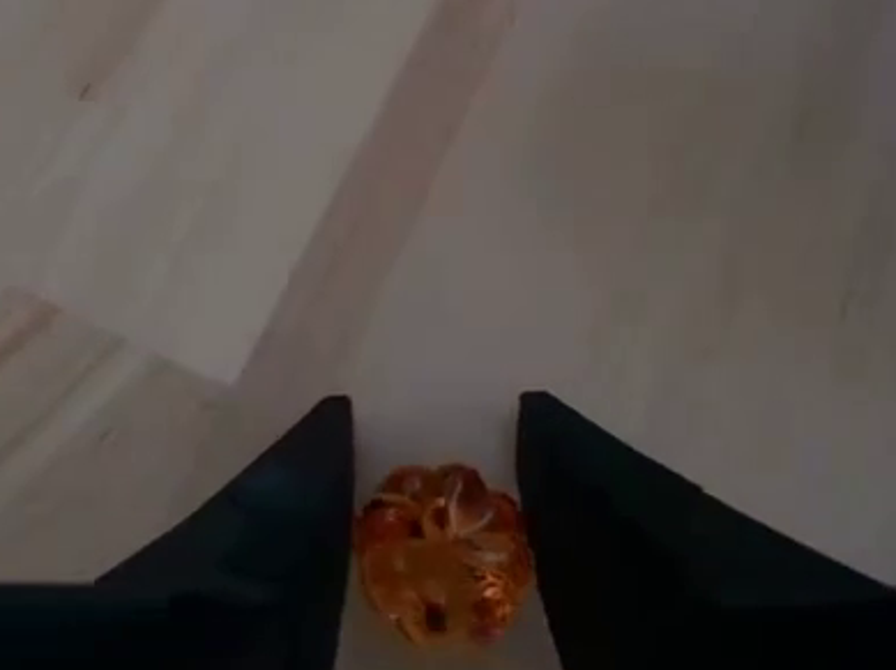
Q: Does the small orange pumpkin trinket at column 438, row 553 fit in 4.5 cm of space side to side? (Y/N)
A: Y.
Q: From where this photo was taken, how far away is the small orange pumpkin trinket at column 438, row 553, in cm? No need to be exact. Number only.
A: 9
